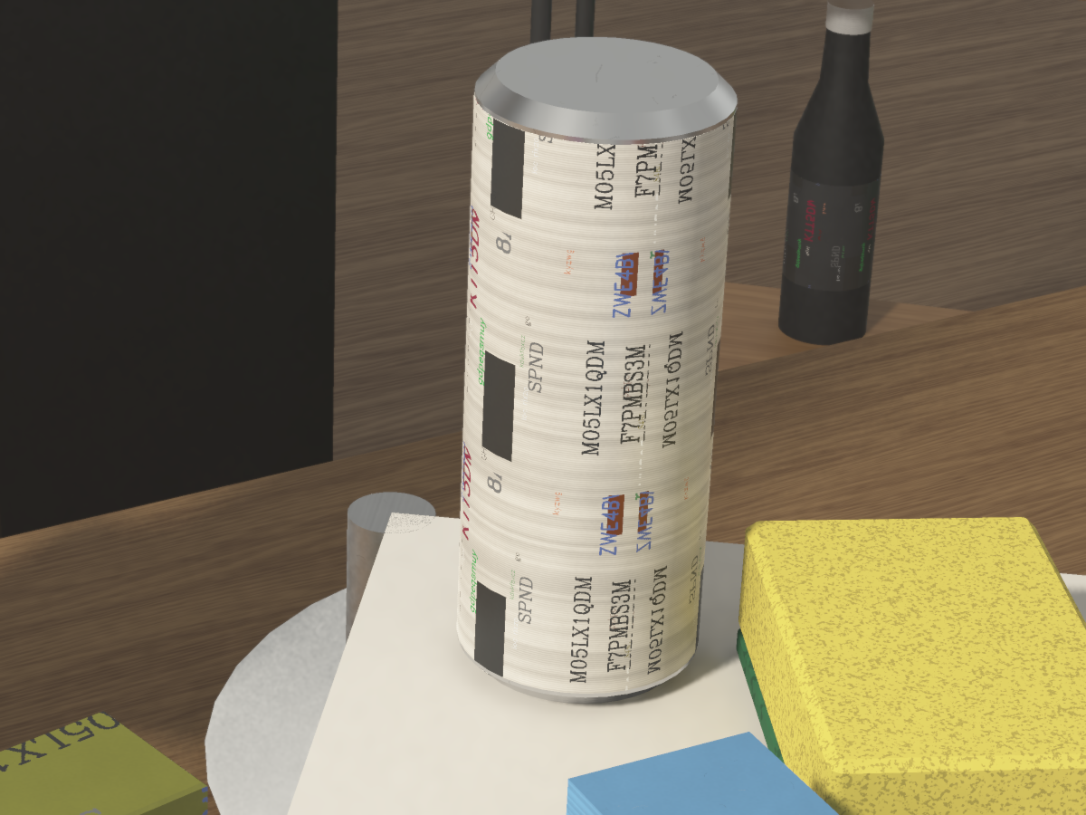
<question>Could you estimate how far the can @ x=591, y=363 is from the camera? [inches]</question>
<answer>23.9 inches</answer>
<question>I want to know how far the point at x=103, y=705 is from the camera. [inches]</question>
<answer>39.7 inches</answer>
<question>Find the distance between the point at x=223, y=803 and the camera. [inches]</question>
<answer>36.1 inches</answer>
